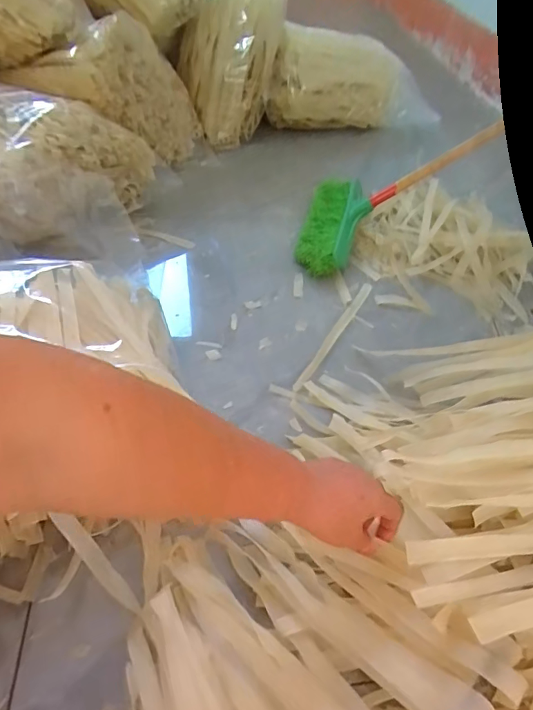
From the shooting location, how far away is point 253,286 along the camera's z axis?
2.639 feet

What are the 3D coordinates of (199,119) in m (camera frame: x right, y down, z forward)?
(-0.163, -0.573, 1.110)

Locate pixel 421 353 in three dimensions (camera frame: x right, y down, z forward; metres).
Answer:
(0.220, -0.002, 0.650)

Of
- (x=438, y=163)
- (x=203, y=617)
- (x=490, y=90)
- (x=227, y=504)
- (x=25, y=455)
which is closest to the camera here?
(x=25, y=455)

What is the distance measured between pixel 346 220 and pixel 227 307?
0.983ft

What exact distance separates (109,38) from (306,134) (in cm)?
55.8

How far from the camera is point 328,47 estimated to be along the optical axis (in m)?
1.145

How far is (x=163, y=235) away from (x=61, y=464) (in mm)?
711

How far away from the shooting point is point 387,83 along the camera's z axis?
1.209m

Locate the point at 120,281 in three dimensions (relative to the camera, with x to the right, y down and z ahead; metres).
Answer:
(-0.218, -0.110, 0.682)

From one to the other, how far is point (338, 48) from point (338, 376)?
949 millimetres

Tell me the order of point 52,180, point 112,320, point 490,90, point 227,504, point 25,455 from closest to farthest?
point 25,455
point 227,504
point 112,320
point 52,180
point 490,90

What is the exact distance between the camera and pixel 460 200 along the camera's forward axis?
97.9 cm

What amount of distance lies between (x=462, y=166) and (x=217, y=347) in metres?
0.836

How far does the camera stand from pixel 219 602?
0.424m

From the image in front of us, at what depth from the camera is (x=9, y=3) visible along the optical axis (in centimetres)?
81.6

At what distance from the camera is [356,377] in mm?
664

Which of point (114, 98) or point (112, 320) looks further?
point (114, 98)

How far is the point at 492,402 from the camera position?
532 millimetres

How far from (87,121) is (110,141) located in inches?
1.95

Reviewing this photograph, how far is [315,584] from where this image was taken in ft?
1.471

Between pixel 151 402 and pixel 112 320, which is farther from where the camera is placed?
pixel 112 320

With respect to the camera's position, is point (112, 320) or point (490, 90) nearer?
point (112, 320)
